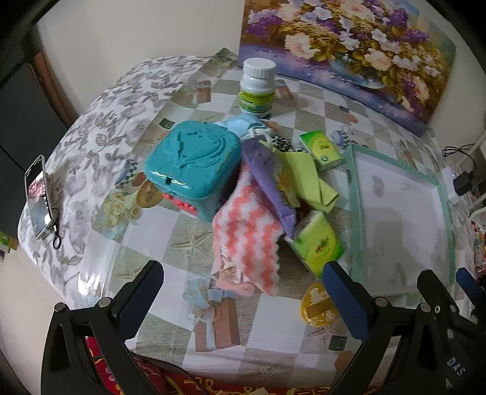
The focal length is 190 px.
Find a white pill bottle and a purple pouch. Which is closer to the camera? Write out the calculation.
White pill bottle: pixel (257, 84), depth ≈ 24.0 cm
Purple pouch: pixel (262, 161), depth ≈ 15.1 cm
Compare the depths: 15.1 < 24.0
Closer: purple pouch
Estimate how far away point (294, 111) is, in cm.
32.2
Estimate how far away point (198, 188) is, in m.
0.149
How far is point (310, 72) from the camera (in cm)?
35.8
